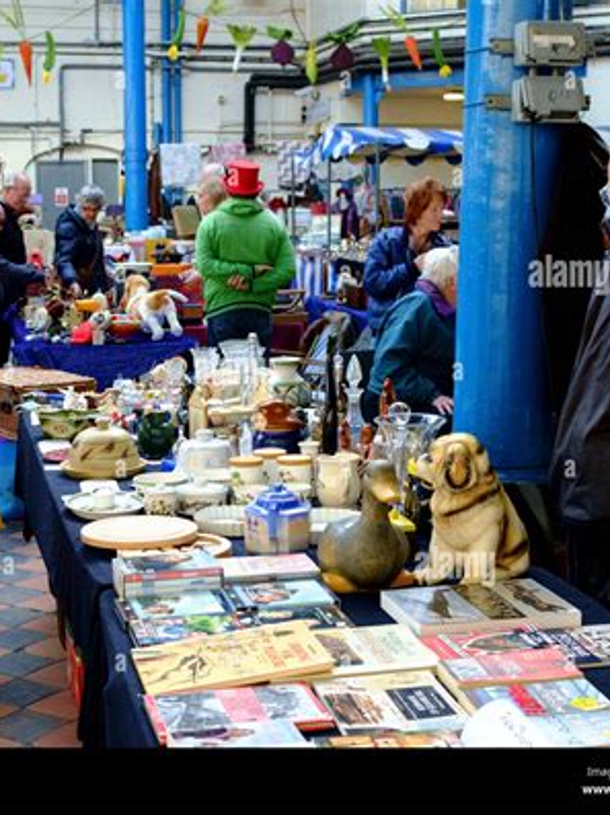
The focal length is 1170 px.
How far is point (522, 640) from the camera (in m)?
1.96
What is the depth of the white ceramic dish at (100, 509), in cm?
281.0
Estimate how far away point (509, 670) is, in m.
1.83
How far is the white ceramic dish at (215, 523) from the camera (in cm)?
268.0
